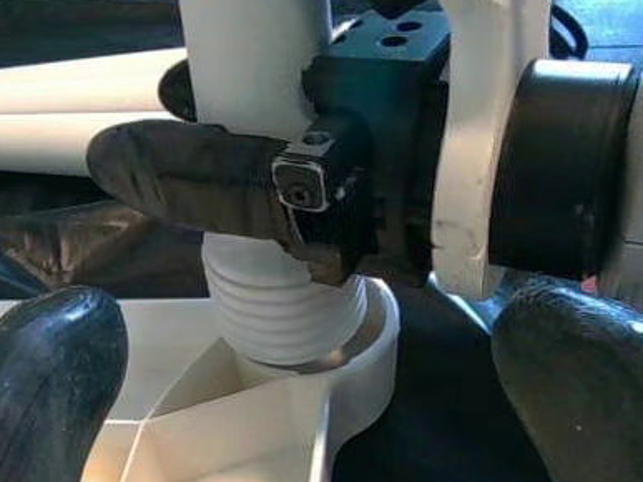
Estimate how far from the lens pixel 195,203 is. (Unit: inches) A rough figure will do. It's about 6 inches away.
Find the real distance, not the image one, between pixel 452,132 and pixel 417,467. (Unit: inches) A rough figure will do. About 4 inches.
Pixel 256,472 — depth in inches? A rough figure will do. About 7 inches.
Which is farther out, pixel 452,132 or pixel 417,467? Probably pixel 417,467.
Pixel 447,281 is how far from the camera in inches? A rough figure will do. 6 inches or so.
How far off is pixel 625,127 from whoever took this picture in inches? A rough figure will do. Pixel 625,127 sits about 5 inches away.
